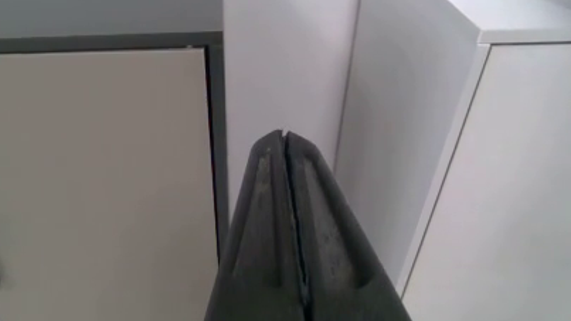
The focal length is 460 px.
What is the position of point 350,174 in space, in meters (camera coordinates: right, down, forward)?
(0.082, 0.019, 0.607)

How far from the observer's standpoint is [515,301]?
1.662 feet

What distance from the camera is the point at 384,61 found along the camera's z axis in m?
0.463

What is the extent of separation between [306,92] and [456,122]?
0.984ft

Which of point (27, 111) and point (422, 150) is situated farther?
point (422, 150)

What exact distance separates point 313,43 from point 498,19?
0.282 m

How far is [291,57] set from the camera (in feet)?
1.919

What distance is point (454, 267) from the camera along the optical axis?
45.6 centimetres

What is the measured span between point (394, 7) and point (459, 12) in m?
0.114

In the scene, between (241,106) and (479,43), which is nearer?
(479,43)

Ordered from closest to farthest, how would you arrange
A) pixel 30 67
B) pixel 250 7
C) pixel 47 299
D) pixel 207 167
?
pixel 30 67
pixel 207 167
pixel 47 299
pixel 250 7

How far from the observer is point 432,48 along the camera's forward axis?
0.362 meters

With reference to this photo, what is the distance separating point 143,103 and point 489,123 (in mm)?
247

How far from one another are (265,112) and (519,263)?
347mm

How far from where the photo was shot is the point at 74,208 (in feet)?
1.170

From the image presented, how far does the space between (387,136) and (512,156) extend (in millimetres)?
123

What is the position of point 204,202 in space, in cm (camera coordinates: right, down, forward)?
(-6.6, 3.4, 37.0)

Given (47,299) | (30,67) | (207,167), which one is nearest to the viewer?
(30,67)

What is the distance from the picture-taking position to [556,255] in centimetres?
46.2

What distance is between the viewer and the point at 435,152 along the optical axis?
36.9 centimetres

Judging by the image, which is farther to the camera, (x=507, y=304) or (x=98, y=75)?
(x=507, y=304)

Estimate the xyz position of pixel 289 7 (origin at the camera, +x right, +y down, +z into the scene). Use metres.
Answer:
(0.004, -0.178, 0.543)

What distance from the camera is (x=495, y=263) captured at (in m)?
0.459
